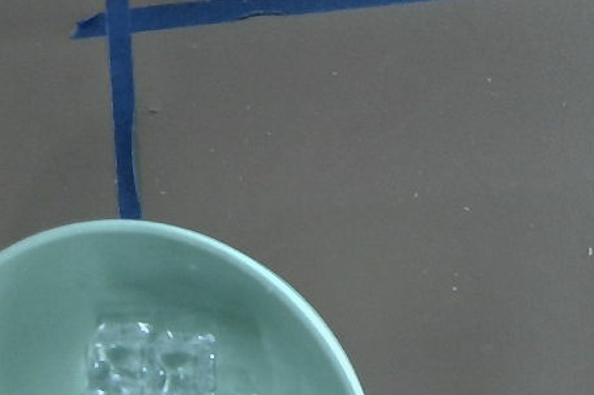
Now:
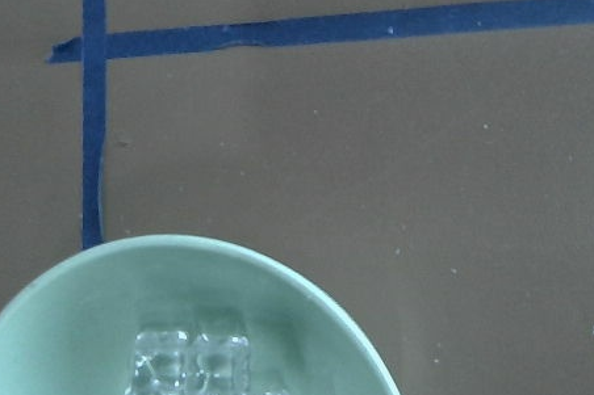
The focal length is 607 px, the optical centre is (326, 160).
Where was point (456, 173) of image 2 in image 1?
[465, 123]
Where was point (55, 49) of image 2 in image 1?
[80, 24]
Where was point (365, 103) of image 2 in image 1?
[381, 63]
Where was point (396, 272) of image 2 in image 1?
[415, 214]
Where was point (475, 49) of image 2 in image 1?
[477, 10]
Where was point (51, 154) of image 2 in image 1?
[83, 125]
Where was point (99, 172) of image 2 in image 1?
[131, 139]
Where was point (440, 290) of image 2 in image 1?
[456, 227]
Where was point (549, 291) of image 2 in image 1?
[551, 222]
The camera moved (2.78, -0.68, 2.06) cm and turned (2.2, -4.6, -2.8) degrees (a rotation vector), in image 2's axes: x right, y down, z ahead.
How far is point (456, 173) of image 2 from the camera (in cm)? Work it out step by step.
Match in image 1: (465, 123)
Lens distortion: small
Without the rotation = (465, 123) rotated by (-2.2, 4.6, 2.8) degrees = (518, 154)
Disparity in x = 518 - 456 = 62 px
Pixels from centre = 518 - 326 = 192 px
Depth = (focal length * move right - pixels from centre * move ahead) / disparity = (607 * 2.78 - 192 * 2.06) / 62 = (1687.46 - 395.52) / 62 = 1291.94 / 62 = 20.8 cm
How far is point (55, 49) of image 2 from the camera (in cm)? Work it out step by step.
Match in image 1: (80, 24)
Lens distortion: small
Without the rotation = (80, 24) rotated by (-2.2, 4.6, 2.8) degrees = (143, 41)
Disparity in x = 143 - 55 = 88 px
Pixels from centre = 143 - 326 = -183 px
Depth = (focal length * move right - pixels from centre * move ahead) / disparity = (607 * 2.78 - (-183) * 2.06) / 88 = (1687.46 - (-376.98)) / 88 = 2064.44 / 88 = 23.5 cm
